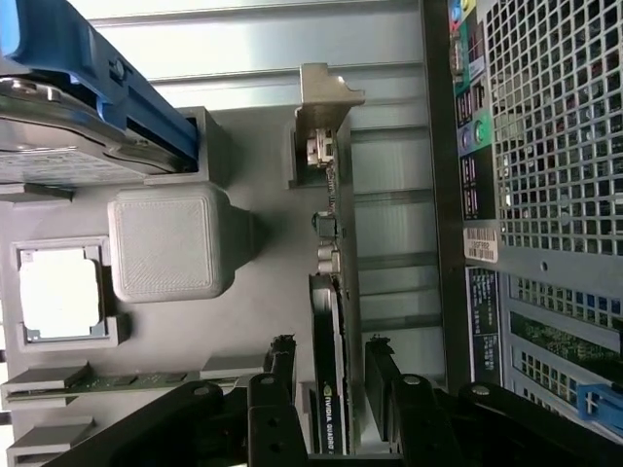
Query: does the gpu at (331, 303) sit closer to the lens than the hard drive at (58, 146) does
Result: No.
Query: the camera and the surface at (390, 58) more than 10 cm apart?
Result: Yes.
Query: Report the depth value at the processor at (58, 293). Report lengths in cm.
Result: Around 21.4 cm.
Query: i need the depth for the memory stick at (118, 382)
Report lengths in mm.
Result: The depth is 214 mm.
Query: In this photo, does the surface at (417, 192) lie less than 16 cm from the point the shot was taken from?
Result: No.
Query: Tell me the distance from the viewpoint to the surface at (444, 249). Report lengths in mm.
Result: About 226 mm.
